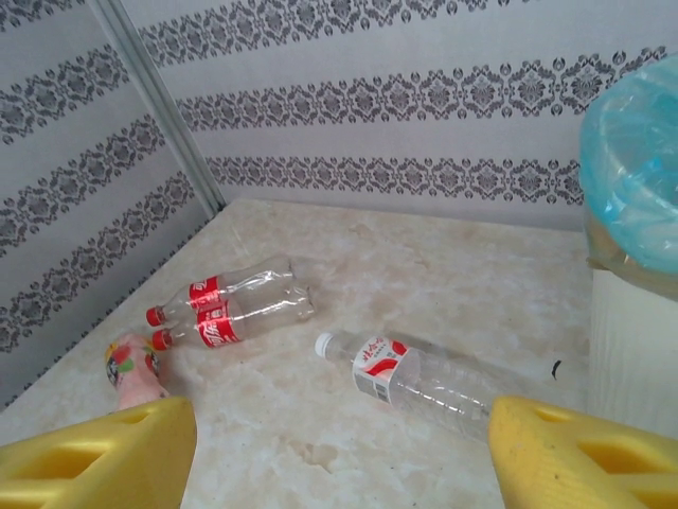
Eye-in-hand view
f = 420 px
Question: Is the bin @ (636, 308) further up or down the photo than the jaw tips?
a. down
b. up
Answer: b

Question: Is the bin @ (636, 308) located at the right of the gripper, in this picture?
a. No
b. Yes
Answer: b

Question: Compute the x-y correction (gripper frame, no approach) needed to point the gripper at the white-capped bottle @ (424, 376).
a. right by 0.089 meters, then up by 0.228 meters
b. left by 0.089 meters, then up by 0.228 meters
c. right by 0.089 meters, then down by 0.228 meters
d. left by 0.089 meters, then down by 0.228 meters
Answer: c

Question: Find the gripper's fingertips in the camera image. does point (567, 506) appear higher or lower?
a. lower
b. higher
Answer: a

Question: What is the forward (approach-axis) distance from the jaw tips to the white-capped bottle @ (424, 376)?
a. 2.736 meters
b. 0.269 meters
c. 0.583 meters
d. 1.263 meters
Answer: b

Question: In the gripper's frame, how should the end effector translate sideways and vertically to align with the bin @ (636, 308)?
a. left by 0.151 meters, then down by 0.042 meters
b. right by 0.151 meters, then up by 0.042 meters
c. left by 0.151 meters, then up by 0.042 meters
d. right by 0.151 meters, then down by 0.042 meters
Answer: d

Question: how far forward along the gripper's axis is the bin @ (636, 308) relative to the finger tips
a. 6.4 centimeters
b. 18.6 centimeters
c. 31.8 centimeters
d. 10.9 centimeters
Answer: d

